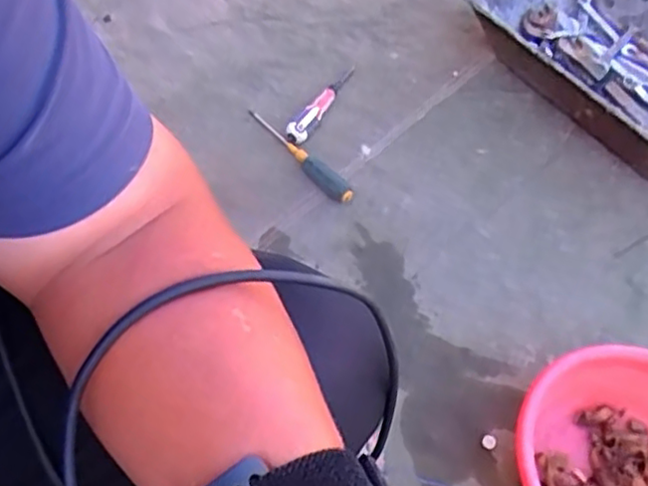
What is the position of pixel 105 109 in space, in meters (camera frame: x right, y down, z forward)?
(-0.084, -0.051, 0.248)

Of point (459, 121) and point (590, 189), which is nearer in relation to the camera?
point (590, 189)

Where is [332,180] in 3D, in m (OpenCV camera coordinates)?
(0.013, -0.095, 1.004)

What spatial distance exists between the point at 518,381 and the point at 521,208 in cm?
26.4

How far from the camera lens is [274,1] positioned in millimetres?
1265

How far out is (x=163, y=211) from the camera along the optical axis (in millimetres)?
276

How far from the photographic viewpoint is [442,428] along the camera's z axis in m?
0.803

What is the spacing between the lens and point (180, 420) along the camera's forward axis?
0.801 feet

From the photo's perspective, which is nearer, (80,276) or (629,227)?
(80,276)

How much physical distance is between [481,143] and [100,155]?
2.887ft

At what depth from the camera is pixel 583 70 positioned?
3.634 ft

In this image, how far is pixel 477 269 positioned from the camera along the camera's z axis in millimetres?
924

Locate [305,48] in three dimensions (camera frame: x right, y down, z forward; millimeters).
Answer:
(-34, -349, 1179)

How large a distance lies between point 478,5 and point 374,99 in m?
0.280

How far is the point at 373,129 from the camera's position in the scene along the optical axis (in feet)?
3.521

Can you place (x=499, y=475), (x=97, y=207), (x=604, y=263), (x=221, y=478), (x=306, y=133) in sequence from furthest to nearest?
1. (x=306, y=133)
2. (x=604, y=263)
3. (x=499, y=475)
4. (x=97, y=207)
5. (x=221, y=478)

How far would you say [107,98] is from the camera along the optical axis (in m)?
0.251

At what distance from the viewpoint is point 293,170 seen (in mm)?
1030

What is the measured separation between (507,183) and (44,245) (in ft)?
2.734

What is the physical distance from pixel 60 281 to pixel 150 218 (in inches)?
1.78

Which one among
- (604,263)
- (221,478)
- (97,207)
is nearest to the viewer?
(221,478)

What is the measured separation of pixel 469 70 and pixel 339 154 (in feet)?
1.004

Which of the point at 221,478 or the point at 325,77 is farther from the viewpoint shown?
the point at 325,77
